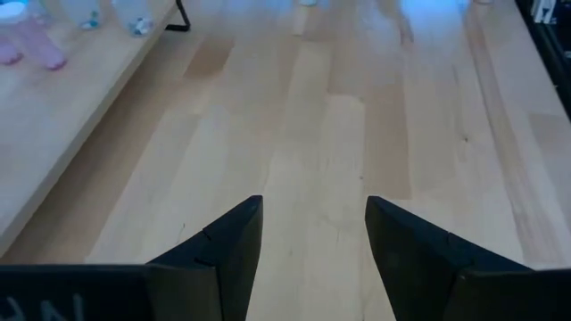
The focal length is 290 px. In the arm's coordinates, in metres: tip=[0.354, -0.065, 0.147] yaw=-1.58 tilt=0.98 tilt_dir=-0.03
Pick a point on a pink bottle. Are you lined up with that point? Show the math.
Pink bottle: at (16, 19)
Going straight down, the gripper lands at: (296, 298)
Error right in the picture ~ -0.265 m
Error up in the picture ~ 0.218 m
Picture right, in the arm's axes = (cos(yaw), sin(yaw)) = (cos(-1.58), sin(-1.58)) = (-0.009, -1.000)
Picture up, in the arm's axes = (-sin(yaw), cos(yaw)) = (1.000, -0.009)
Move = error right * picture right + error up * picture up = -0.265 * (-0.009, -1.000) + 0.218 * (1.000, -0.009) = (0.220, 0.263) m
Target = tip + move = (0.354, -0.065) + (0.220, 0.263) = (0.574, 0.198) m
Length of the move = sqrt(0.220**2 + 0.263**2) = 0.343 m
Lined up (within 0.02 m)? 0.343 >= 0.02, so no
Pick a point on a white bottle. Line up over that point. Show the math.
White bottle: at (82, 14)
Going straight down, the gripper lands at: (296, 298)
Error right in the picture ~ -0.257 m
Error up in the picture ~ 0.297 m
Picture right, in the arm's axes = (cos(yaw), sin(yaw)) = (cos(-1.58), sin(-1.58)) = (-0.009, -1.000)
Picture up, in the arm's axes = (-sin(yaw), cos(yaw)) = (1.000, -0.009)
Move = error right * picture right + error up * picture up = -0.257 * (-0.009, -1.000) + 0.297 * (1.000, -0.009) = (0.299, 0.254) m
Target = tip + move = (0.354, -0.065) + (0.299, 0.254) = (0.653, 0.189) m
Length of the move = sqrt(0.299**2 + 0.254**2) = 0.392 m
Lined up before the move (within 0.02 m)? 0.392 >= 0.02, so no
